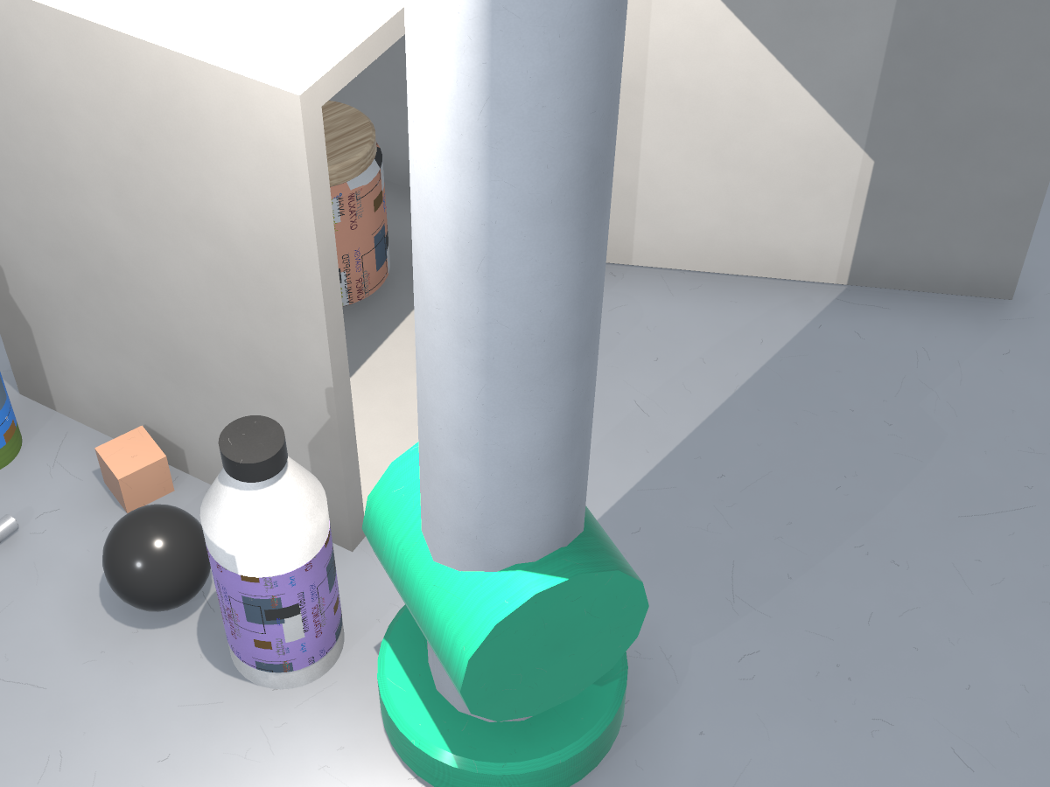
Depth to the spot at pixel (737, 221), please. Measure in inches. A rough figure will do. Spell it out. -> Thirty-nine inches.
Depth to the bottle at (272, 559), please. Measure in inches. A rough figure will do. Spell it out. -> Twenty-eight inches.
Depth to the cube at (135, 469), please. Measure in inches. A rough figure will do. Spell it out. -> Thirty-three inches.
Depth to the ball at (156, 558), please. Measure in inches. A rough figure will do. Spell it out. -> Thirty-one inches.
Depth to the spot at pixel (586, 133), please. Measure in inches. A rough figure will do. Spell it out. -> Twenty inches.
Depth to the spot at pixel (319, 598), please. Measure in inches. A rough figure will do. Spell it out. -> Thirty inches.
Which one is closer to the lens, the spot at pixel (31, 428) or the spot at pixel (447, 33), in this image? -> The spot at pixel (447, 33).
